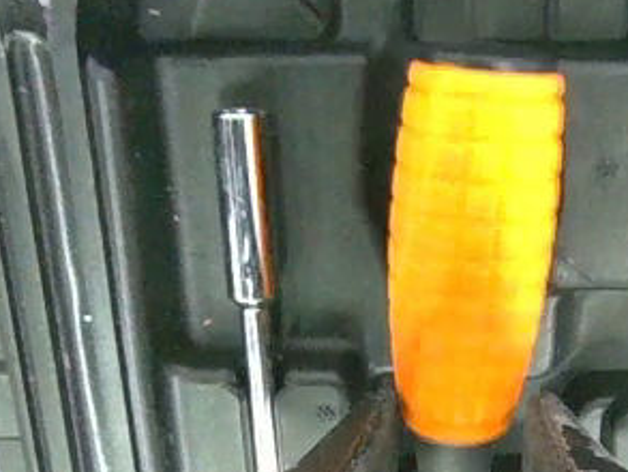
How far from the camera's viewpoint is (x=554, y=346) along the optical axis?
171 mm

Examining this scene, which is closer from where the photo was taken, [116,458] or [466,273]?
[466,273]

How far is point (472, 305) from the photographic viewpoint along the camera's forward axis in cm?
13.0

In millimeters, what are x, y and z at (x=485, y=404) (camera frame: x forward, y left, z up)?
(135, -28, -28)

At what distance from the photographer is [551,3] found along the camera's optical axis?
15.5cm

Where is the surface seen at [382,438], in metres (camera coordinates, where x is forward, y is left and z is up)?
(0.124, -0.010, -0.030)

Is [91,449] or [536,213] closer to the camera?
[536,213]

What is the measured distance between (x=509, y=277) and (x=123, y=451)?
0.286ft

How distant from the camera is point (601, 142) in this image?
0.511 feet

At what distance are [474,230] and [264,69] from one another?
0.060 metres

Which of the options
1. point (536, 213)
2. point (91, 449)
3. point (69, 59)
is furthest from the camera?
point (91, 449)

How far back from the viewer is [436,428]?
137 millimetres

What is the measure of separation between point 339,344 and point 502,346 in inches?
2.08

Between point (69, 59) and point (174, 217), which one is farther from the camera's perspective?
point (174, 217)

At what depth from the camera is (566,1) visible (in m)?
0.155

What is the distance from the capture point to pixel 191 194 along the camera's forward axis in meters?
0.176

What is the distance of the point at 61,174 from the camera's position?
0.524 ft

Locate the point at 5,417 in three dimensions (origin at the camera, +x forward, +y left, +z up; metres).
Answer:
(0.181, 0.062, -0.037)

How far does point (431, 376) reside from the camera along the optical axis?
5.32 inches

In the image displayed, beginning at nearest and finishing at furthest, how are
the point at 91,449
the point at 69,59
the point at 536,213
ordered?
1. the point at 536,213
2. the point at 69,59
3. the point at 91,449

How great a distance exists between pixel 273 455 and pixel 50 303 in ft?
0.170

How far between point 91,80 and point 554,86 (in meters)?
0.080

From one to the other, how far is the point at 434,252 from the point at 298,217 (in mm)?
48
